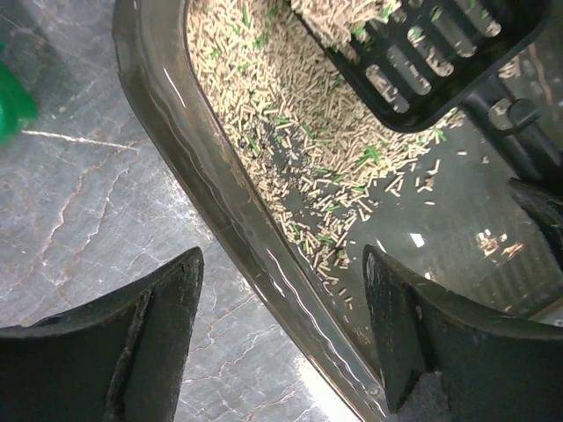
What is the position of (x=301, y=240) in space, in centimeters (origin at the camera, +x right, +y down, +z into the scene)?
(1.0, 2.1, 24.8)

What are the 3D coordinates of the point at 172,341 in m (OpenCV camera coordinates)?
(-0.037, 0.042, 0.110)

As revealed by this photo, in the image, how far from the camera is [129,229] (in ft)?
0.765

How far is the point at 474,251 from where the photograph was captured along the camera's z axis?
27.2cm

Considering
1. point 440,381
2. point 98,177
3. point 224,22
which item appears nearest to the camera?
point 440,381

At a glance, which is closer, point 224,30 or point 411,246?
point 224,30

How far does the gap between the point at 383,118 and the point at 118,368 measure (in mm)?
172

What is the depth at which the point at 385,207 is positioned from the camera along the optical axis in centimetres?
25.0

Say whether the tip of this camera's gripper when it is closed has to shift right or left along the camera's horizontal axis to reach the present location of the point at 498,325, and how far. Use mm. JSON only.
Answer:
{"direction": "right", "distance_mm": 43}

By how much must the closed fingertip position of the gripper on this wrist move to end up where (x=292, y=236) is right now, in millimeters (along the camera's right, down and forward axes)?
(6, -1, 98)

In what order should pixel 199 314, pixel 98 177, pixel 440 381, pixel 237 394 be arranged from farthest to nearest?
pixel 237 394 → pixel 199 314 → pixel 98 177 → pixel 440 381

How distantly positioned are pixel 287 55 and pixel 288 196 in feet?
0.294

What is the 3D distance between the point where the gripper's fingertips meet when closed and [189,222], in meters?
0.110

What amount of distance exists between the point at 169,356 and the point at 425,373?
7.4cm

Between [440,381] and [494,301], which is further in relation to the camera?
[494,301]

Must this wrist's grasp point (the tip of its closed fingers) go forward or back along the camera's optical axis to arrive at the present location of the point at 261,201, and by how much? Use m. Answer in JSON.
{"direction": "forward", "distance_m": 0.086}

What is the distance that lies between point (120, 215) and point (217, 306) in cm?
9.4

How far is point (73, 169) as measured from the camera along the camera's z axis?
0.716 ft

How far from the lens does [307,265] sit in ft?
0.835

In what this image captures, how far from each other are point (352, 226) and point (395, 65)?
4.34 inches

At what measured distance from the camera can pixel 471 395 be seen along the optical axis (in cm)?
6.6

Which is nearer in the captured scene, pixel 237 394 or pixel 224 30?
pixel 224 30

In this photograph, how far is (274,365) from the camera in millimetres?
277

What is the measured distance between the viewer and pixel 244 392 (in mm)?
280

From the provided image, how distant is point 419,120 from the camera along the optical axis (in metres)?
0.185

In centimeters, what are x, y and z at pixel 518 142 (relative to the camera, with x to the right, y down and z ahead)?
(12.1, -3.6, 17.8)

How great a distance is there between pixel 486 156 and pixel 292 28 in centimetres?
16.5
